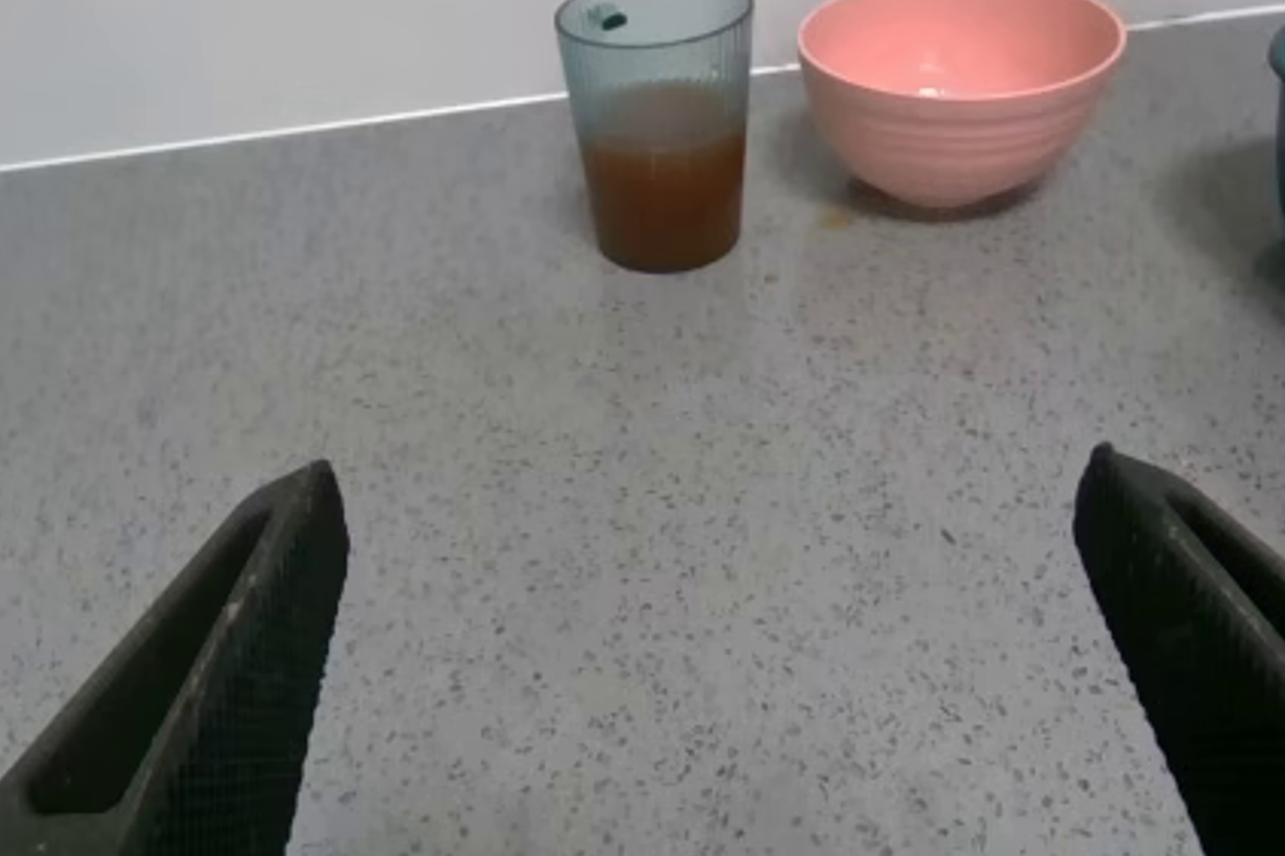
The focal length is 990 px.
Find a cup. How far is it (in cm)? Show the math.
Location: (659, 123)
Endpoints: (577, 129), (744, 129)
Span in pixels = 744 - 577 = 167 px
Physical span ~ 7.3 cm
Distance from the camera = focal length * physical span / span in pixels = 990 * 7.3 / 167 = 43.3 cm
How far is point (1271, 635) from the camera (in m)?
0.089
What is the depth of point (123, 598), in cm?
35.3
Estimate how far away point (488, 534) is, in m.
0.358
